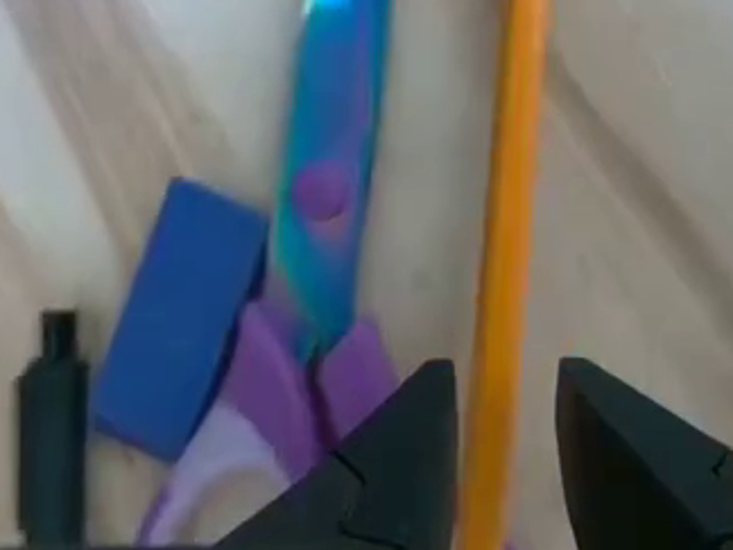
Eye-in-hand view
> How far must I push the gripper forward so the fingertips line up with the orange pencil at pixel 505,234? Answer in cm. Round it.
2 centimeters in the pointing direction.
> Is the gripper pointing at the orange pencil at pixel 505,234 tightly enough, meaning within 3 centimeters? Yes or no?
yes
